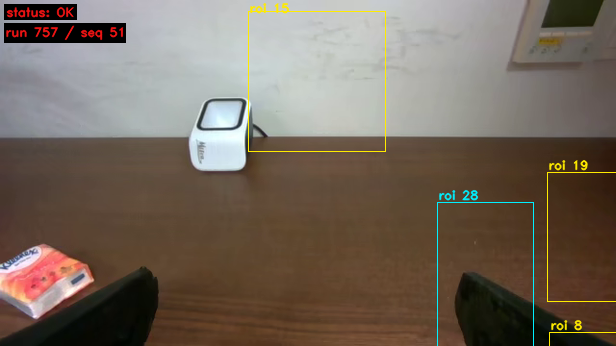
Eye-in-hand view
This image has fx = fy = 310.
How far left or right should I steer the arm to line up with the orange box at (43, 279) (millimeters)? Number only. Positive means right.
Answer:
-241
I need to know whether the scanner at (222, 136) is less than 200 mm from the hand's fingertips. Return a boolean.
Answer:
False
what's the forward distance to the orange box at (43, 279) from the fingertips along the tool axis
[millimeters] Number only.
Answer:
143
